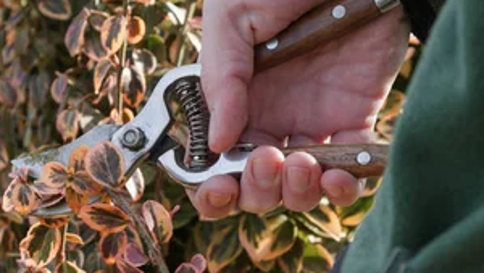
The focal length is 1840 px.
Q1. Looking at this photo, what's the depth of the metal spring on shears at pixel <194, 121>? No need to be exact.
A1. Maybe 923 mm.

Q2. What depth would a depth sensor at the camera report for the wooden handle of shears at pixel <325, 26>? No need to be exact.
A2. Somewhere near 934 mm.

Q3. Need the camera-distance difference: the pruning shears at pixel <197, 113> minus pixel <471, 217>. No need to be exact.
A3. By about 257 mm.

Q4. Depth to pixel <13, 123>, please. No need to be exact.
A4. It's about 1103 mm away.

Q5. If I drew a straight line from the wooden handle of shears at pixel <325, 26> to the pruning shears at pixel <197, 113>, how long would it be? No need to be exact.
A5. They're about 79 mm apart.

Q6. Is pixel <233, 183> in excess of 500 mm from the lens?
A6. yes

